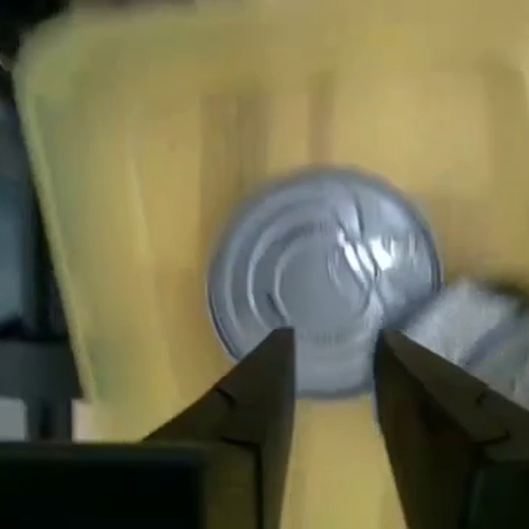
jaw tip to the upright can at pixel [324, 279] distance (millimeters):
60
